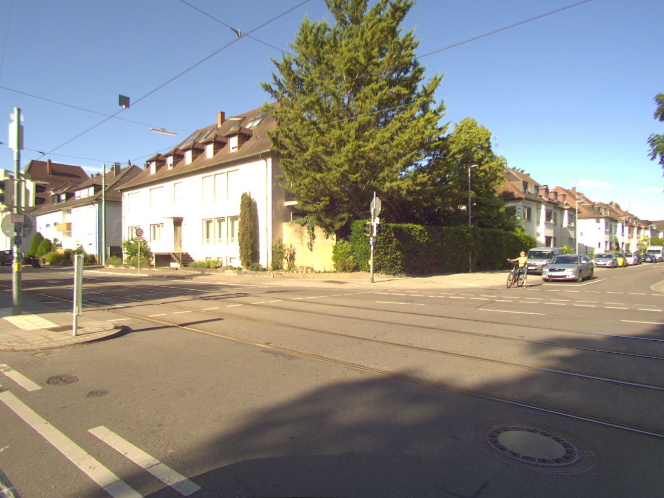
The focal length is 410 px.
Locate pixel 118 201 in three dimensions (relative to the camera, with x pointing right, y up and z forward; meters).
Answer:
(-24.22, 5.31, 45.35)

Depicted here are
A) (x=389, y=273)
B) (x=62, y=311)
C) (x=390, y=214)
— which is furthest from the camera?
(x=390, y=214)

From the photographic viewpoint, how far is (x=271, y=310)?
10363 mm

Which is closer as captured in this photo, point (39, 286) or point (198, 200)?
point (39, 286)

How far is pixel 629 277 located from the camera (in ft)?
89.8

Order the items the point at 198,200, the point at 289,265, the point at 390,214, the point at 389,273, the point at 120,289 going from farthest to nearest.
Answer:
1. the point at 198,200
2. the point at 289,265
3. the point at 390,214
4. the point at 389,273
5. the point at 120,289

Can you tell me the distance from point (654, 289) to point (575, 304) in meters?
7.78

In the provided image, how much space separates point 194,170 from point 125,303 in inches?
814

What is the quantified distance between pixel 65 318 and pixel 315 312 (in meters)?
5.56

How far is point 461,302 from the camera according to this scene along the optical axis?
42.5ft

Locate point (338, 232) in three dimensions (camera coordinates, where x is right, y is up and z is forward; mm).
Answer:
(372, 932, 23482)

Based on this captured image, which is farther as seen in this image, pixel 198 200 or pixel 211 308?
pixel 198 200

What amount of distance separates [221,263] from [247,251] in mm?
3947

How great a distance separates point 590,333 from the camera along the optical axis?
7.70m

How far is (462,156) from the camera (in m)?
23.4

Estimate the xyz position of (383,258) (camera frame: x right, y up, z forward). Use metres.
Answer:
(2.69, -0.50, 22.08)

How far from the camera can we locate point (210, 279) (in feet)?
78.4

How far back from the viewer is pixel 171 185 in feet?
110

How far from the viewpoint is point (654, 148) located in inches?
822

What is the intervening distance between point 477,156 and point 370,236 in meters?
20.9

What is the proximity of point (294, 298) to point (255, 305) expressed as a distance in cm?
194

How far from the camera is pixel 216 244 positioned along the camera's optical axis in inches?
1171

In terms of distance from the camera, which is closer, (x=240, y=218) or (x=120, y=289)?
(x=120, y=289)
